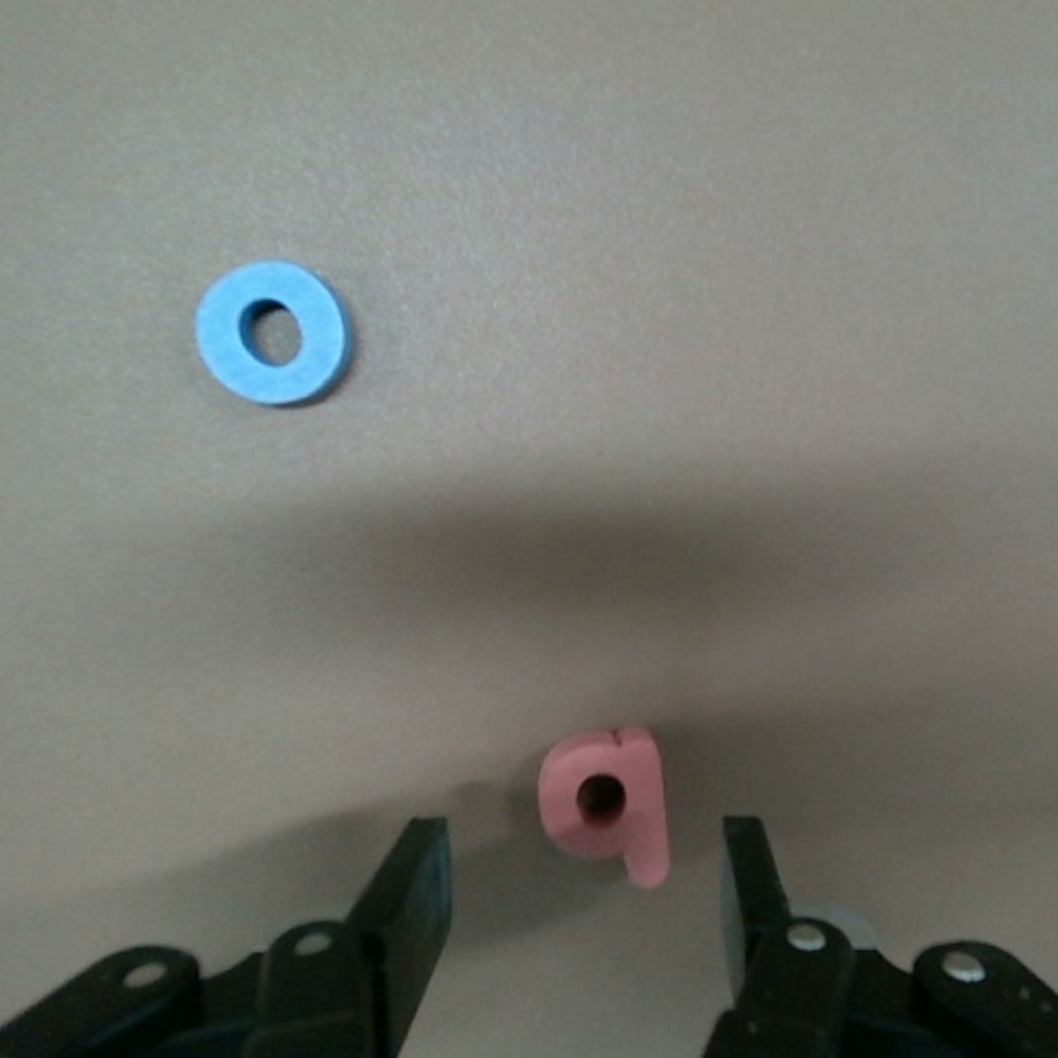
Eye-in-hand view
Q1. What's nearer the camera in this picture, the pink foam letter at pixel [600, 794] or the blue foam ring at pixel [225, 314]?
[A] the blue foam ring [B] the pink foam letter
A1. [A] the blue foam ring

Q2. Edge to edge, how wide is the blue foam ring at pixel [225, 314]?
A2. 2.6 cm

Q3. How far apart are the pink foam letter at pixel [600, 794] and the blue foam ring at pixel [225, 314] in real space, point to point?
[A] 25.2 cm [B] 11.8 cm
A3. [B] 11.8 cm

